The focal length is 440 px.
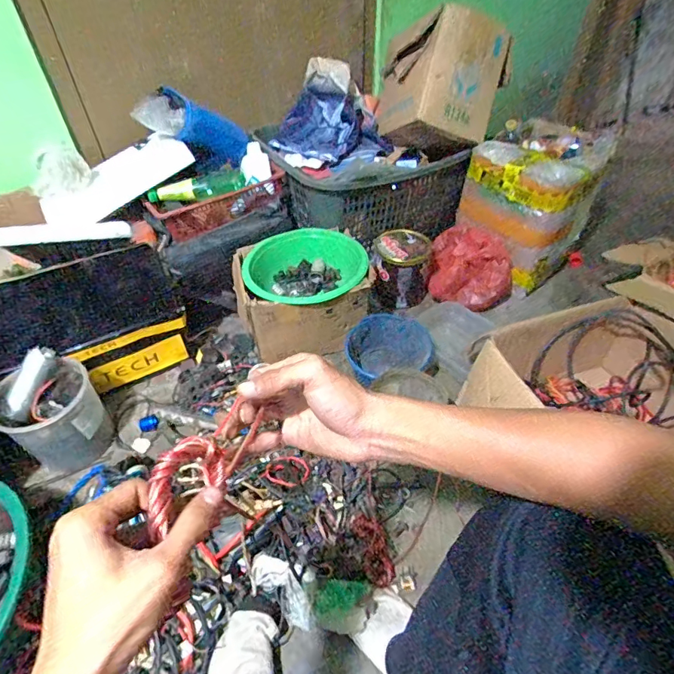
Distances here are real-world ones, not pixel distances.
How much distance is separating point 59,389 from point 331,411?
0.741 metres

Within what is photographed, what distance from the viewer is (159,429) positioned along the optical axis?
93.0 cm

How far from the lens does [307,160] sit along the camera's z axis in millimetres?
1157

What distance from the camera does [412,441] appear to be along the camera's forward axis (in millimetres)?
341

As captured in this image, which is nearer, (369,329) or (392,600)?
(392,600)

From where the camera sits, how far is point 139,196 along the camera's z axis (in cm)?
98.8

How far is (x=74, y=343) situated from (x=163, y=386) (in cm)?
21.0

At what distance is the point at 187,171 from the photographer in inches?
39.84

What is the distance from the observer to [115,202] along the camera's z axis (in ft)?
3.197

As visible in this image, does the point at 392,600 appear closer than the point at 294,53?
Yes

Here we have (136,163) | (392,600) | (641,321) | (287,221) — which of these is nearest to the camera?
(392,600)

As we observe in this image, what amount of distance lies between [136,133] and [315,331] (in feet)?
2.153

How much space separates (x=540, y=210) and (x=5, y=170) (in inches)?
47.92

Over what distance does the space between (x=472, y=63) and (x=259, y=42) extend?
57.7 centimetres

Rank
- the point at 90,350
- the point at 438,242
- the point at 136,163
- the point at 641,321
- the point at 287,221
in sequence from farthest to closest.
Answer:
1. the point at 438,242
2. the point at 287,221
3. the point at 136,163
4. the point at 90,350
5. the point at 641,321

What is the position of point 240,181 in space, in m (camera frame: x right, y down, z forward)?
(-0.235, -0.381, 1.079)

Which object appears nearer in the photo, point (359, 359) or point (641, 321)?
point (641, 321)

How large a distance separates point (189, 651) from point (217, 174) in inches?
37.03

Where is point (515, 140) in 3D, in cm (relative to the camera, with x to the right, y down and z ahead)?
(49.2, -54.2, 121.6)

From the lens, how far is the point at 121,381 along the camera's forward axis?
0.998 meters

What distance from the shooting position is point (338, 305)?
37.52 inches

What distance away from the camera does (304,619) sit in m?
0.655

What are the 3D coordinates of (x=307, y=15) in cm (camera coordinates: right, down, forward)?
(-7.8, -86.3, 118.3)
